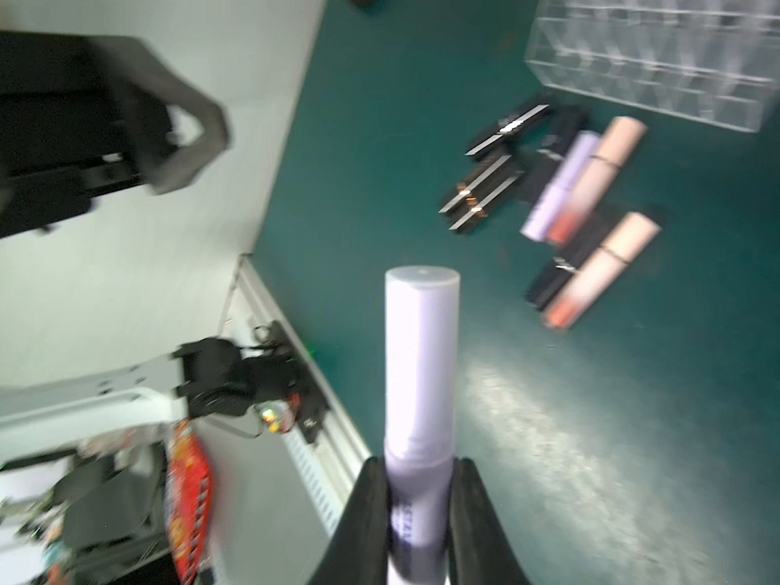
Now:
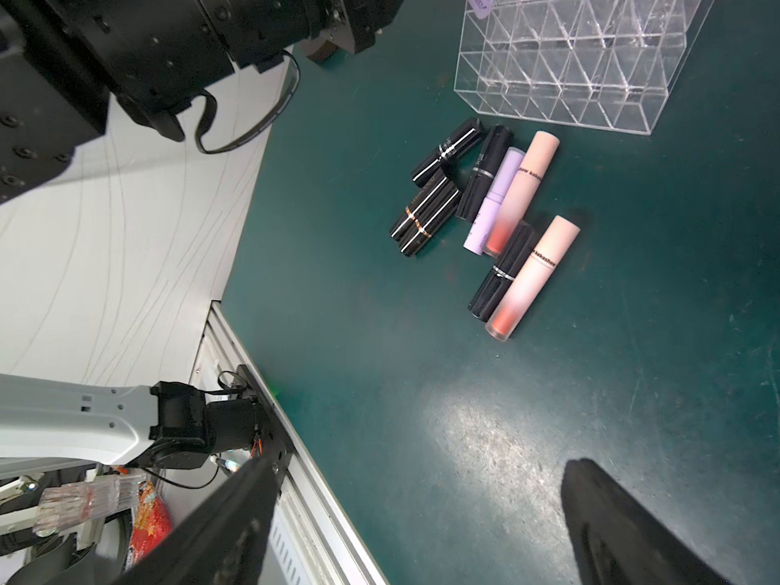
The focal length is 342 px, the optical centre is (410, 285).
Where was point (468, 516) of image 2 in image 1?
[508, 489]
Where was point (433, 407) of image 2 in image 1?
[477, 386]
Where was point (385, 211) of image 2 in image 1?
[435, 183]
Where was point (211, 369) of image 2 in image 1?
[244, 322]
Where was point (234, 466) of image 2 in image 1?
[271, 418]
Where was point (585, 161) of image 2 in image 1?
[673, 154]
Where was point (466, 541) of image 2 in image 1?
[505, 511]
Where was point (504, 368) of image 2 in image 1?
[557, 358]
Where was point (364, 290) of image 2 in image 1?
[408, 262]
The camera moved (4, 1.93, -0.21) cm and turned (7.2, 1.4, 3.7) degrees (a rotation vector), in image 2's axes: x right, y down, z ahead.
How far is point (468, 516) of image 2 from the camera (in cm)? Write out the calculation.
Match in image 1: (508, 489)
Lens distortion: small, but non-square pixels can throw off triangulation
Depth by eye ≈ 26.0 cm
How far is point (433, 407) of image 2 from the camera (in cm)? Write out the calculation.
Match in image 1: (477, 386)
Lens distortion: small, but non-square pixels can throw off triangulation
Depth by eye ≈ 29.6 cm
